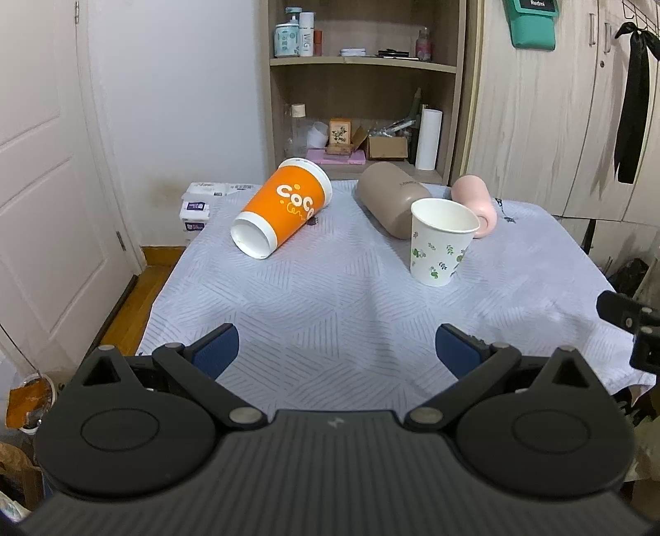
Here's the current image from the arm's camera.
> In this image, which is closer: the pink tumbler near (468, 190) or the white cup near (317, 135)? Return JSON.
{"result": "pink tumbler"}
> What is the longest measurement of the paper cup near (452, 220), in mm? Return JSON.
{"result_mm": 97}
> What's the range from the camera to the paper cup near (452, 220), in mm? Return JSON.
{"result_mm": 330}
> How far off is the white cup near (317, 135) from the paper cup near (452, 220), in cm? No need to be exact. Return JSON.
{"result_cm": 71}
